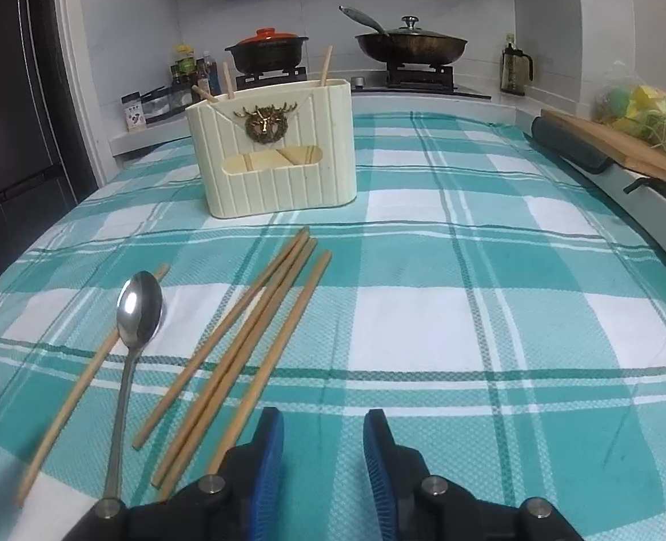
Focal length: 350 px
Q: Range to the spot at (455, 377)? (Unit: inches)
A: About 6.8 inches
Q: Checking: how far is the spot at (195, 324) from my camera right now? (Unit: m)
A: About 0.221 meters
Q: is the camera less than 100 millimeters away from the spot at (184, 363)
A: No
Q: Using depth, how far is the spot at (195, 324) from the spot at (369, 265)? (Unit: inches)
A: About 5.2 inches
